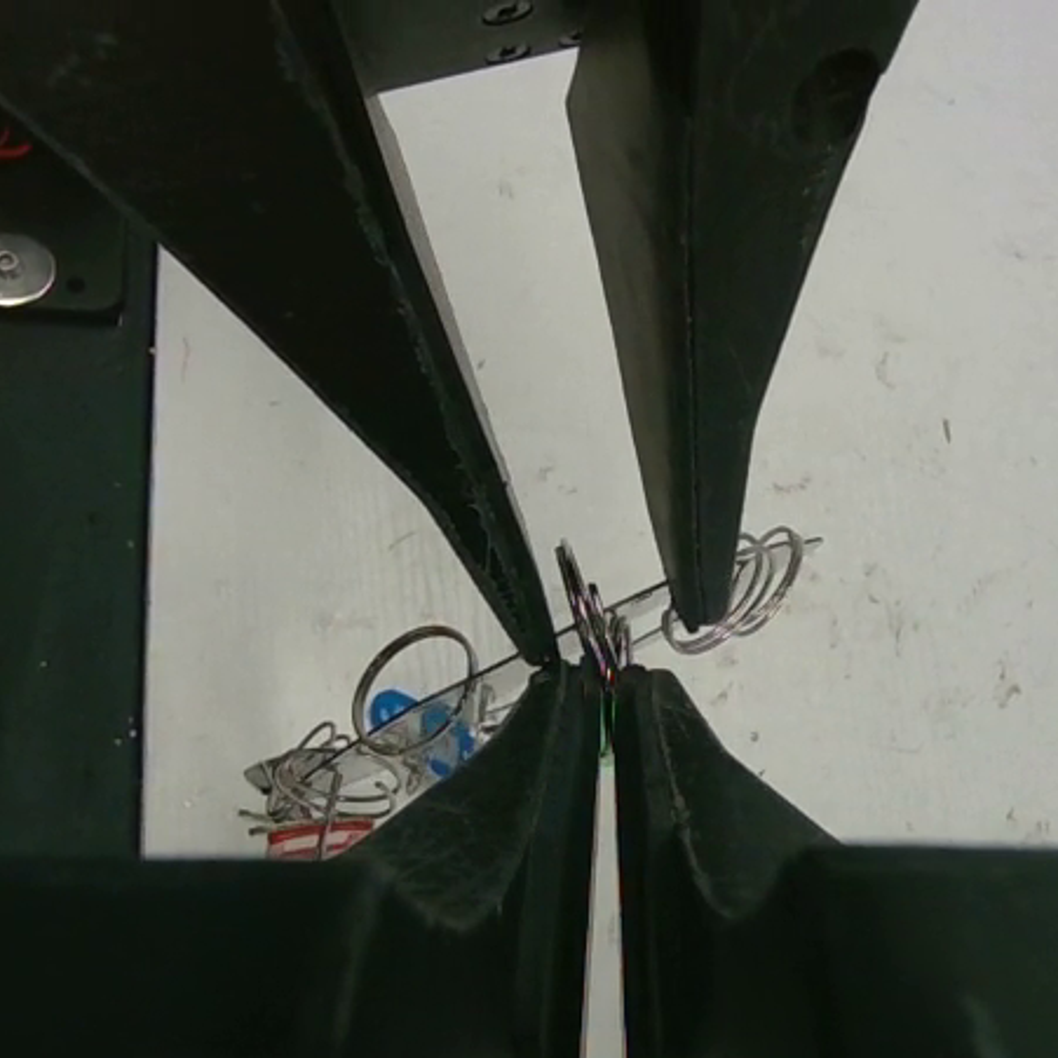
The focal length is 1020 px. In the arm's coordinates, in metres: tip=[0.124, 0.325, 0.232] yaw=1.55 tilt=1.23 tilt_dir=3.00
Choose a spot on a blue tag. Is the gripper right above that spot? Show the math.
Blue tag: at (388, 711)
Going straight down, the gripper lands at: (605, 686)
Gap right in the picture ≈ -0.010 m
Gap up in the picture ≈ 0.038 m, ignoring height (the point only appears below the landing spot because of the viewpoint)
Picture right, in the arm's axes = (cos(yaw), sin(yaw)) = (cos(1.55), sin(1.55)) = (0.021, 1.000)
Picture up, in the arm's axes = (-sin(yaw), cos(yaw)) = (-1.000, 0.021)
Move = gap right × picture right + gap up × picture up = -0.010 × (0.021, 1.000) + 0.038 × (-1.000, 0.021) = (-0.038, -0.009) m
Target = tip + move = (0.124, 0.325) + (-0.038, -0.009) = (0.086, 0.316) m
Length of the move = √((-0.038)² + (-0.009)²) = 0.039 m
Lined up (within 0.02 m)? 0.039 ≥ 0.02, so no
